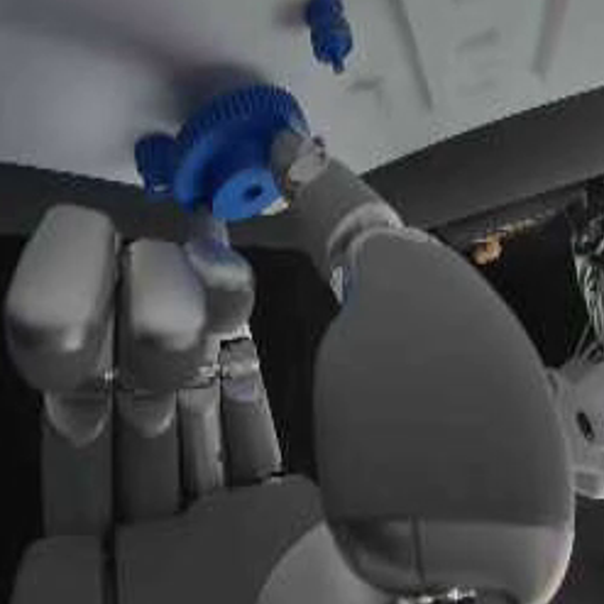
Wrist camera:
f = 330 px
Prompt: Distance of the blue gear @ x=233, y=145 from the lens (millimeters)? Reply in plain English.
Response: The depth of the blue gear @ x=233, y=145 is 117 millimeters.

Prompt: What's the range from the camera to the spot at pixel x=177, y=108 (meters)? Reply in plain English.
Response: The spot at pixel x=177, y=108 appears at a camera distance of 0.127 meters.

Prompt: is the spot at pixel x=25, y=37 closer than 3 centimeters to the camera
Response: No.

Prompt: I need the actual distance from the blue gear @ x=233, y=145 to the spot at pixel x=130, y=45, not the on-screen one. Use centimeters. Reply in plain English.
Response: The blue gear @ x=233, y=145 and the spot at pixel x=130, y=45 sit about 4.8 centimeters from each other.

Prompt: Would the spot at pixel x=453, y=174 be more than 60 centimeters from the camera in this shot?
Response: No.

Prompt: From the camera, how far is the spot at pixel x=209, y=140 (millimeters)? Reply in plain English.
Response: The estimated depth of the spot at pixel x=209, y=140 from the camera is 112 millimeters.

